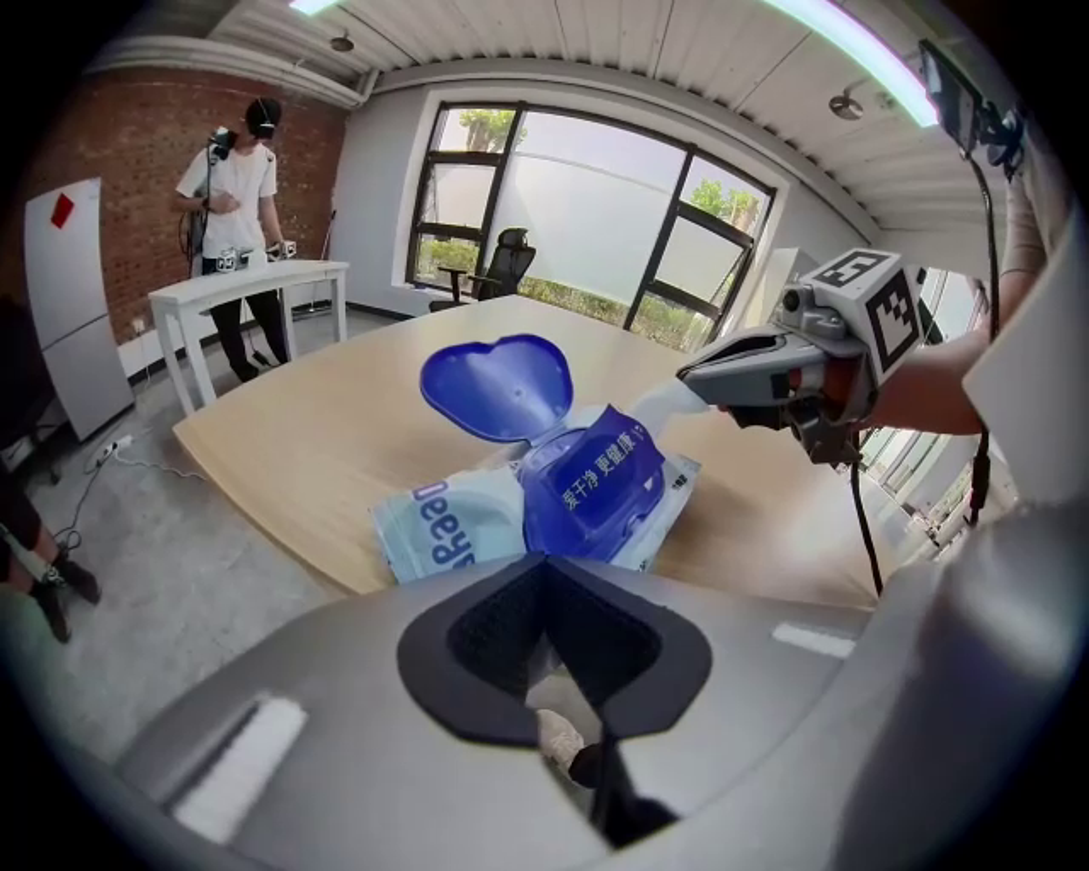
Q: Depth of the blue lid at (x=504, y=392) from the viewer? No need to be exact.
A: Approx. 16 centimeters
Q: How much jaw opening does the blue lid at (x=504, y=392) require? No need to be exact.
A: Approx. 10 centimeters
